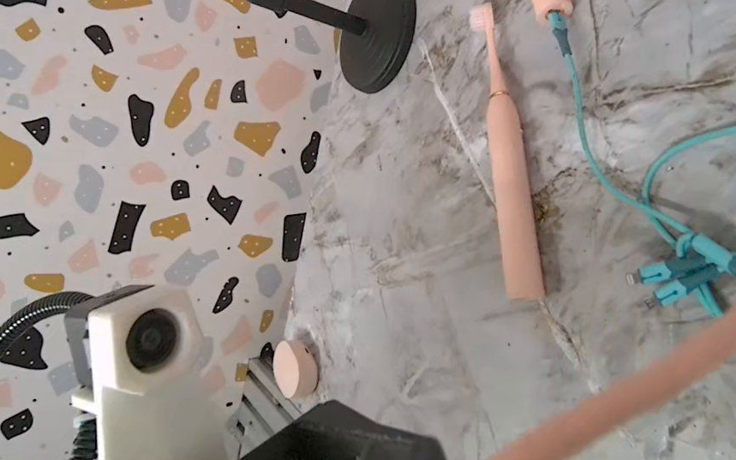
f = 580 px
From the camera's viewpoint, the farther of the spot at pixel [385, 20] and the spot at pixel [432, 452] is the spot at pixel [385, 20].
The camera depth at the spot at pixel [206, 437] is 0.245 m.
For the spot at pixel [673, 77] versus the spot at pixel [119, 66], closer to the camera is the spot at pixel [673, 77].
From the look of it, the spot at pixel [488, 103] is 0.431 m from the camera.
The spot at pixel [527, 303] has a depth from the camera of 0.389 m.
